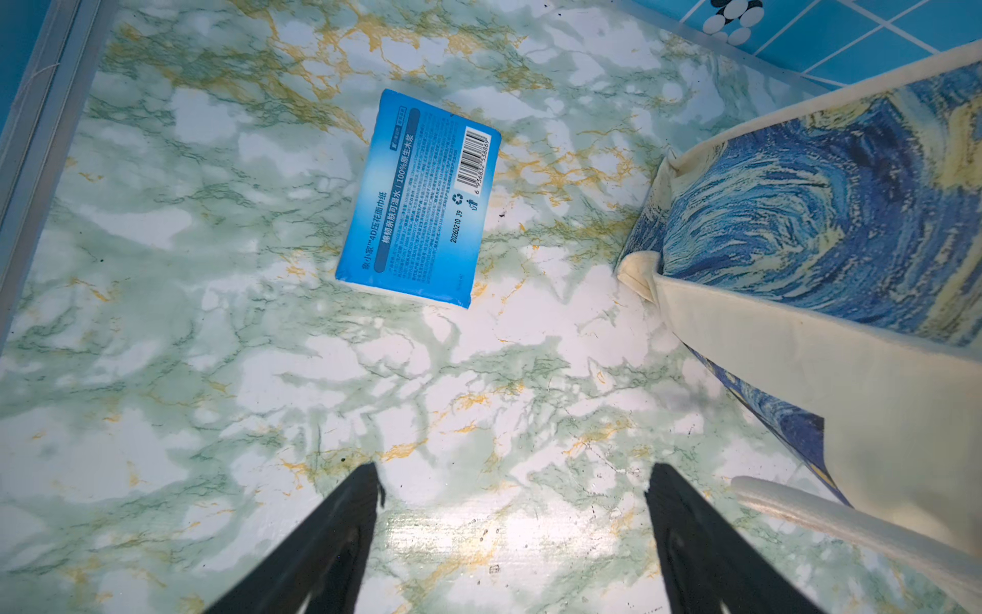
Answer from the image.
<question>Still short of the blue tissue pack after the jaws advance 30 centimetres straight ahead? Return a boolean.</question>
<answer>false</answer>
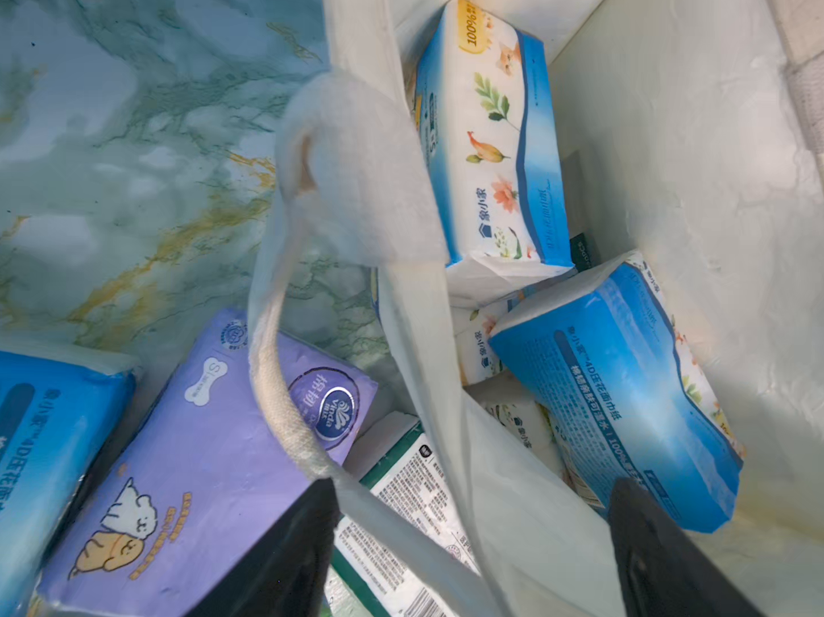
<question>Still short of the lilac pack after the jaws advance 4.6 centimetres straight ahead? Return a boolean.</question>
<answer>true</answer>
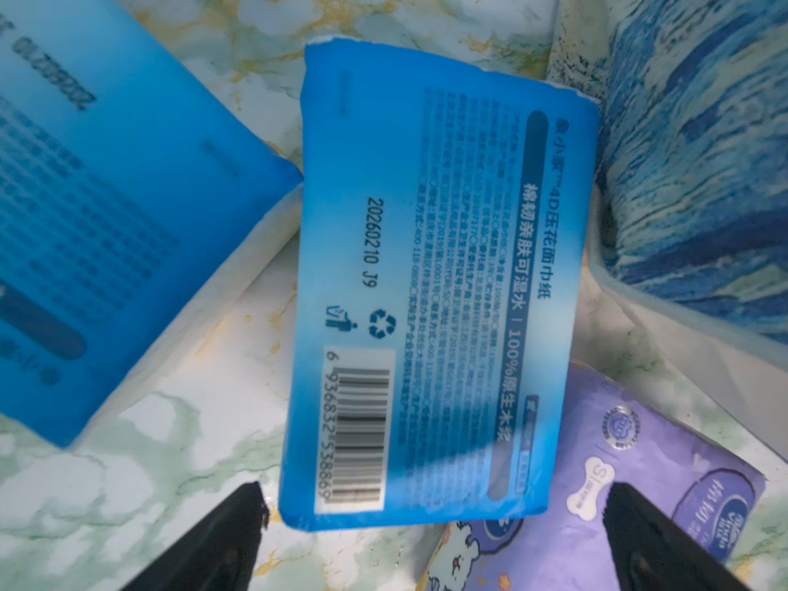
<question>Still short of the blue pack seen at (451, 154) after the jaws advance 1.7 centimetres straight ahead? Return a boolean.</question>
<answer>true</answer>
